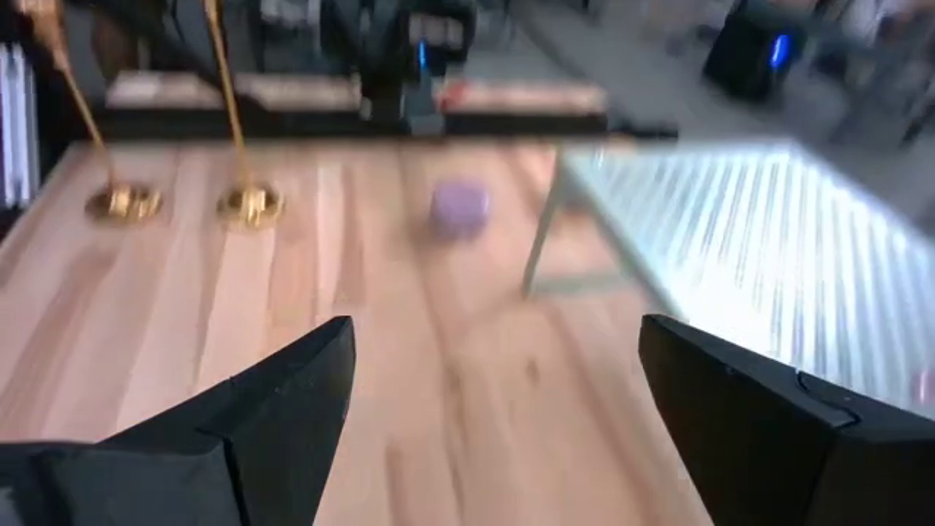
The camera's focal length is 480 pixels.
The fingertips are 23.9 cm off the tabletop.
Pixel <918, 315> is 14.9 cm above the tabletop.
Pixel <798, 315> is 14.9 cm above the tabletop.
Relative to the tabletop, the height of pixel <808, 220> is 14.7 cm.
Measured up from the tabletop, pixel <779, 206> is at 14.8 cm.
